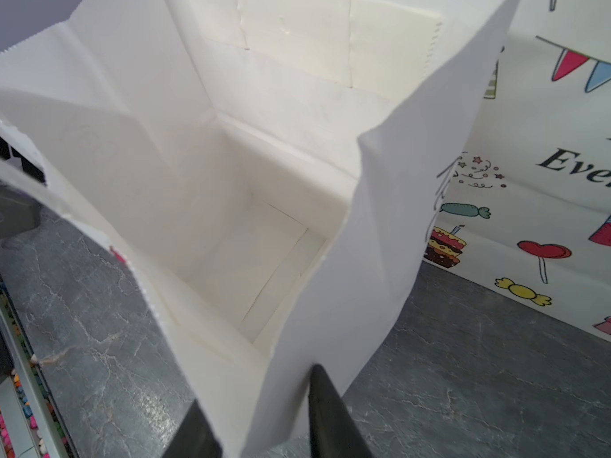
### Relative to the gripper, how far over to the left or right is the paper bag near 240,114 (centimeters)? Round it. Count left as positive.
2

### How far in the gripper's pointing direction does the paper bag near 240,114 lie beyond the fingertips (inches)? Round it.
7

